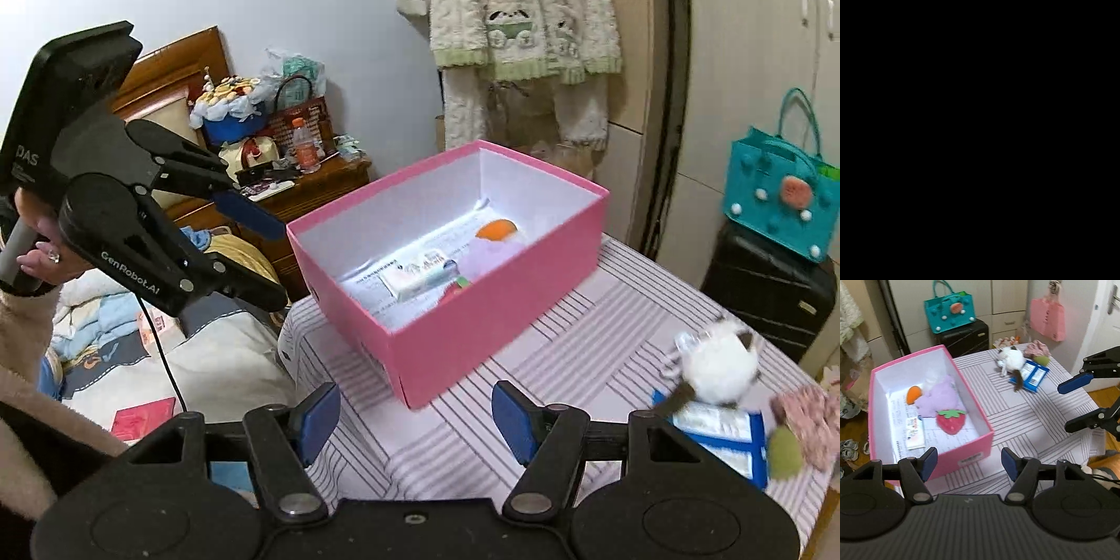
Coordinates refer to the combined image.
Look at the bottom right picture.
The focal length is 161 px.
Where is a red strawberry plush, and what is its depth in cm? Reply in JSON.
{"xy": [951, 421], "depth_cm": 34.1}
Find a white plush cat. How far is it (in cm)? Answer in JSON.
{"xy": [1011, 360], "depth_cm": 42.5}
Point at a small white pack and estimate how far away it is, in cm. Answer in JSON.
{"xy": [915, 434], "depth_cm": 34.3}
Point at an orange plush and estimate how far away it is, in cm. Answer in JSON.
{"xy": [914, 393], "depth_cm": 39.9}
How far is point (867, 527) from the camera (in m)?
0.034
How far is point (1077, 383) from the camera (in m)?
0.186
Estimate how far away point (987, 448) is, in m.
0.278
